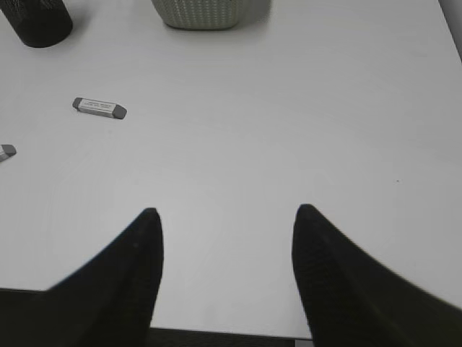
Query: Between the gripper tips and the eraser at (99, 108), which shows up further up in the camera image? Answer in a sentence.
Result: The eraser at (99, 108) is further up in the camera image.
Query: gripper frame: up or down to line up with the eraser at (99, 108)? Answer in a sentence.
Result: For pointing at the eraser at (99, 108), the required vertical shift in gripper coordinates is down.
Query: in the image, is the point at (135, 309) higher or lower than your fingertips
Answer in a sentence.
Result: In the image, the point at (135, 309) appears lower than the fingertips.
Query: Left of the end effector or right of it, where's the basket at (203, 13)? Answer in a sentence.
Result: Relative to the end effector, the basket at (203, 13) falls on the left.
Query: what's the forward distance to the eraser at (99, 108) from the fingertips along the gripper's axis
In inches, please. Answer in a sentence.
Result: The remaining forward travel before the fingers are even with the eraser at (99, 108) is 13.1 inches.
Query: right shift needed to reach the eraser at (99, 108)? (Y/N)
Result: N
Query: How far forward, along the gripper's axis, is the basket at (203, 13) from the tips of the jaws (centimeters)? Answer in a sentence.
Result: Measured along the approach axis, the fingertips are short of the basket at (203, 13) by 42.5 centimeters.
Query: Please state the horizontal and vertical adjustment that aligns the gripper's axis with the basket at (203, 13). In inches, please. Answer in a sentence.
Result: To line the gripper up with the basket at (203, 13) in its own frame, it should move 1.1 inches to the left and 2.1 inches up.
